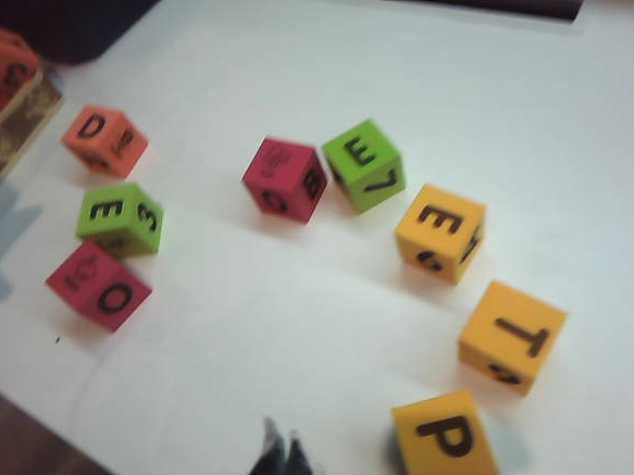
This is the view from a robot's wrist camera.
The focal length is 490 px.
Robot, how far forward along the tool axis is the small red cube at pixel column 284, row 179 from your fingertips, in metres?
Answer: 0.326 metres
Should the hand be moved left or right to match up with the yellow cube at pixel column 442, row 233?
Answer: right
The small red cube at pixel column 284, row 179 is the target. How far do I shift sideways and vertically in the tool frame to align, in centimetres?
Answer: left: 3.7 centimetres; down: 7.8 centimetres
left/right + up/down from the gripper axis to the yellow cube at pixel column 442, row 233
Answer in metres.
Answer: right: 0.084 metres; down: 0.090 metres
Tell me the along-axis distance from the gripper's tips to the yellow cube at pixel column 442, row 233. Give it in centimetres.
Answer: 25.5 centimetres
